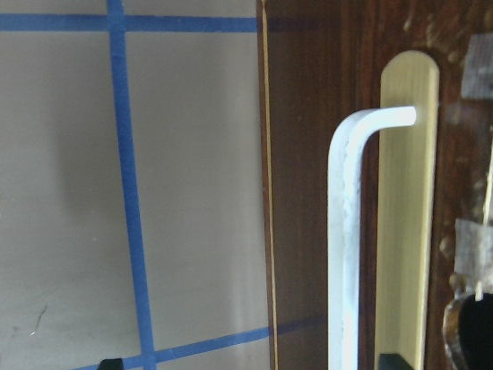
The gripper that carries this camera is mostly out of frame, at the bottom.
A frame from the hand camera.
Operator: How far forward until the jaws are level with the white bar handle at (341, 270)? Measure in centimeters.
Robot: 1.9cm or so.
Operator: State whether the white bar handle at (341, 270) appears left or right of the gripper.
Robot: The answer is right.
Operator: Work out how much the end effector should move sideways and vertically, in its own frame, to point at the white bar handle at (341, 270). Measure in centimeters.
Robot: The gripper should go 4.0cm to the right and 3.3cm up.
